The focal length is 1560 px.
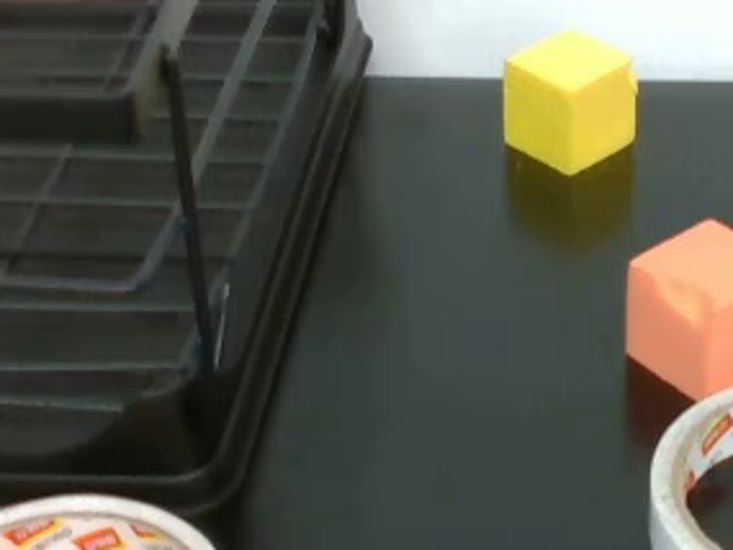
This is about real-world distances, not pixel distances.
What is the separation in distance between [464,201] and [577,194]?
45mm

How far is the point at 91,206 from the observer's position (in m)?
0.587

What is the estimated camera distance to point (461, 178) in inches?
24.58

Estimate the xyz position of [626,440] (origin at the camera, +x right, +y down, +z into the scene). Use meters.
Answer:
(0.082, 0.052, 0.490)

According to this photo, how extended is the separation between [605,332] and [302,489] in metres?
0.128

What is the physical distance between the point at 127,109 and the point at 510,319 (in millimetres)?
199

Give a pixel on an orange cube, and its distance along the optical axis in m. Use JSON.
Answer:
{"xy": [713, 304], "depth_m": 0.491}

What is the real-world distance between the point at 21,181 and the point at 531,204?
19.0cm

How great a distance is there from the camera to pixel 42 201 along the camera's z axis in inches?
22.90

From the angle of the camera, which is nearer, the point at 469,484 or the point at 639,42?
the point at 469,484

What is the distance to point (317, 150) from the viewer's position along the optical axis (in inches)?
24.12

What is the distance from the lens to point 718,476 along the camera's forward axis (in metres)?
0.476

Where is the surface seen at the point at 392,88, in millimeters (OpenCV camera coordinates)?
(12, -80, 685)

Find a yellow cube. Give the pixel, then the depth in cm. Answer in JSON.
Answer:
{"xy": [569, 98], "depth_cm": 60.8}

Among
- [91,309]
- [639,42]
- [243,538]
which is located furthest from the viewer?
[639,42]

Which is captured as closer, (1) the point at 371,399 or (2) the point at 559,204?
(1) the point at 371,399

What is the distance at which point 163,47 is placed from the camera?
1.354ft

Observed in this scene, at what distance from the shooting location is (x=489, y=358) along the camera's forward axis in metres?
0.529

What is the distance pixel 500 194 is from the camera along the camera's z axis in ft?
2.017
